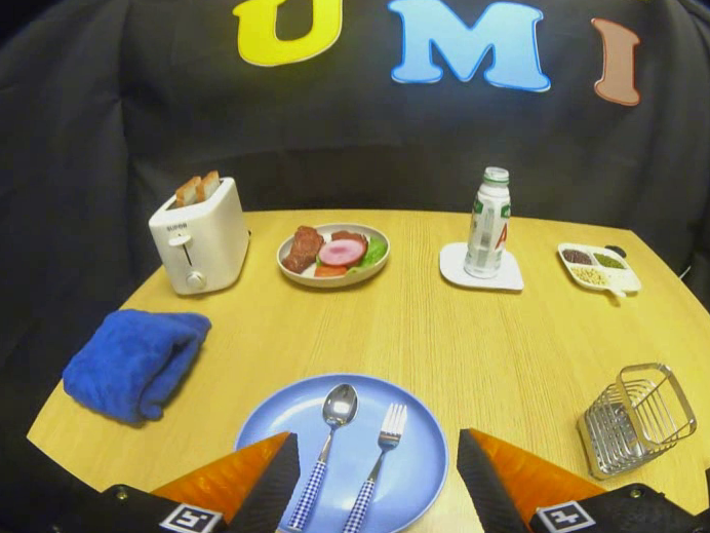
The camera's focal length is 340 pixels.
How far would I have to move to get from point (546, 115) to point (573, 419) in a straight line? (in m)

Approximately 0.852 m.

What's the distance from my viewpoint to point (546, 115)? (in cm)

Approximately 72.2 cm.

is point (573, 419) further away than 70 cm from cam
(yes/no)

No.

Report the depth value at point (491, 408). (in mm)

Approximately 315 mm.

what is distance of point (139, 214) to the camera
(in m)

Approximately 1.156 m.

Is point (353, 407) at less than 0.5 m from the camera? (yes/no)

Yes.

